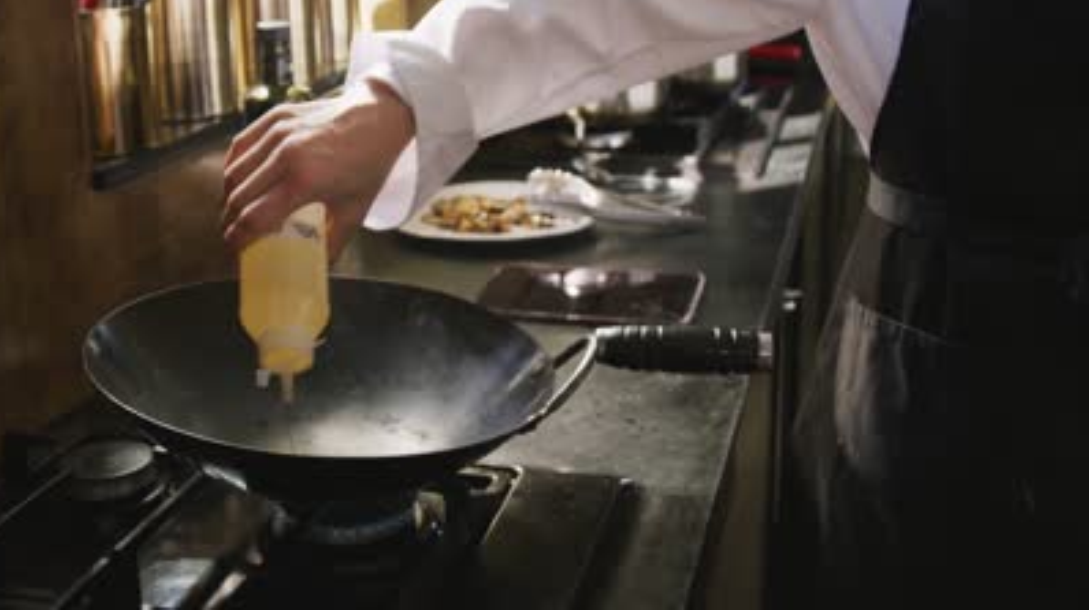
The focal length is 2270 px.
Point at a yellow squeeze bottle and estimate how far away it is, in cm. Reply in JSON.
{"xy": [285, 294], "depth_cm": 170.3}
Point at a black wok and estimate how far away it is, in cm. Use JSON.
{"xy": [365, 381], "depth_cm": 183.6}
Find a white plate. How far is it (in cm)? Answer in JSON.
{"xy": [493, 236], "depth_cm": 243.0}
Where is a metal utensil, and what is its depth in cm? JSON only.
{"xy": [603, 201], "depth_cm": 254.7}
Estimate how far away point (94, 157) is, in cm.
198.1
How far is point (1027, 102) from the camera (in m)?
1.713
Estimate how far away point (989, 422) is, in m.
1.743
